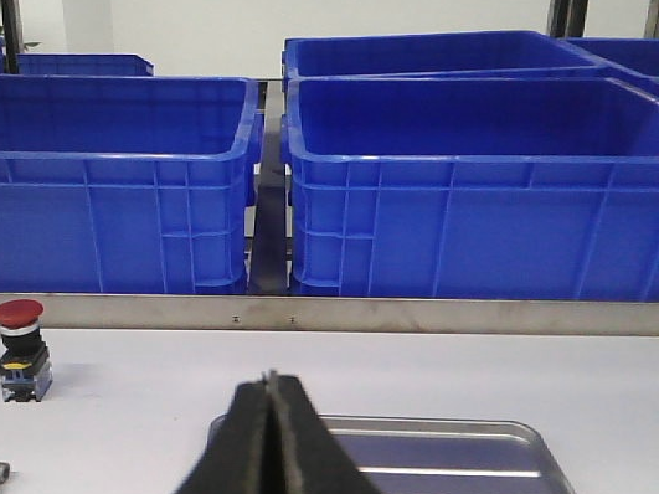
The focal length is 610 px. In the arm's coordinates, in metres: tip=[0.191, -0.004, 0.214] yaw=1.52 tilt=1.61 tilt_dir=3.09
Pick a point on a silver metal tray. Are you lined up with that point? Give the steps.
Silver metal tray: pixel (480, 485)
Spot straight below the gripper: below the picture
Offset right in the picture: about 0.130 m
Offset up in the picture: about 0.232 m
Picture right, in the arm's axes = (cos(yaw), sin(yaw)) = (cos(1.52), sin(1.52)) = (0.051, 0.999)
Picture up, in the arm's axes = (-sin(yaw), cos(yaw)) = (-0.999, 0.051)
Move = offset right * picture right + offset up * picture up = 0.130 * (0.051, 0.999) + 0.232 * (-0.999, 0.051) = (-0.225, 0.142) m
Target = tip + move = (0.191, -0.004) + (-0.225, 0.142) = (-0.034, 0.138) m
Length of the move = sqrt((-0.225)^2 + 0.142^2) = 0.266 m
Lined up (within 0.02 m)? 0.266 >= 0.02, so no
